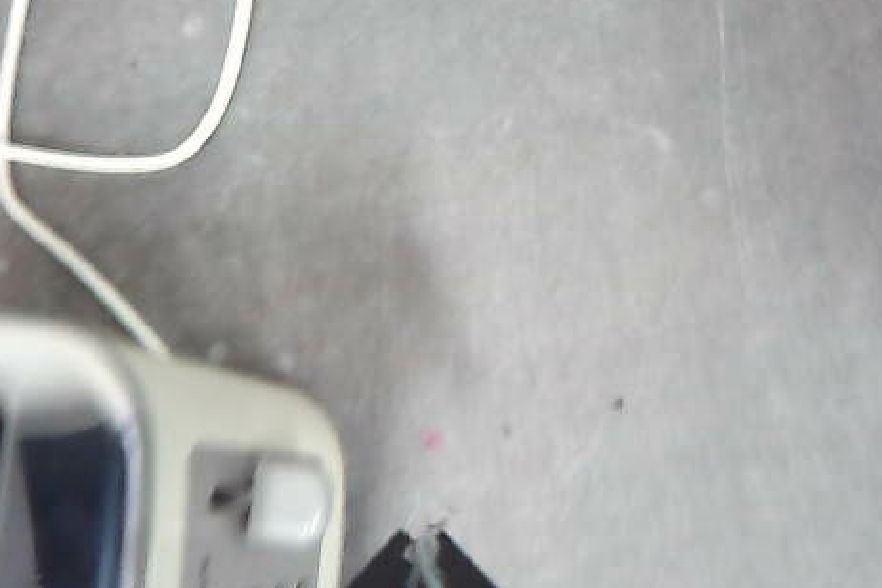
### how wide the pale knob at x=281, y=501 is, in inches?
1.1 inches

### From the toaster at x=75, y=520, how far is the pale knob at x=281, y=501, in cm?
7.1 centimetres

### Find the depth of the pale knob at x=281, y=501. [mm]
301 millimetres

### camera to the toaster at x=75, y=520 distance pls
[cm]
25.1 centimetres

